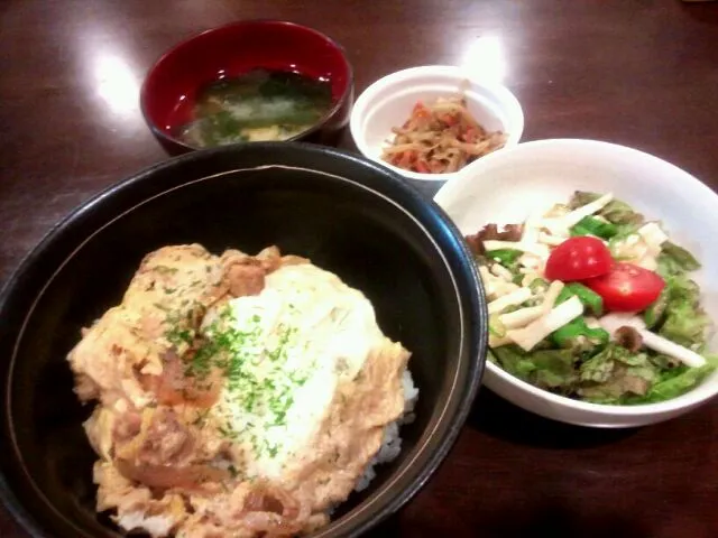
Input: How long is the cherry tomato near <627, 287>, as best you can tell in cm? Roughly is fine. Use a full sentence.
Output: In real life, the cherry tomato near <627, 287> is about 3 cm long.
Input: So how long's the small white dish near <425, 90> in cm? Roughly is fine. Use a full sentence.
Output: At full length, the small white dish near <425, 90> measures close to 9 cm.
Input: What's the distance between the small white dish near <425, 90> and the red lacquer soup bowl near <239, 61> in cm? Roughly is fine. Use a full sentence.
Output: Taking depth into account, the small white dish near <425, 90> and the red lacquer soup bowl near <239, 61> are 10 cm apart.
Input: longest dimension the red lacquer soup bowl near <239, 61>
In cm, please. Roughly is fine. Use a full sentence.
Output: The real-world length of the red lacquer soup bowl near <239, 61> comes to approximately 10 cm.
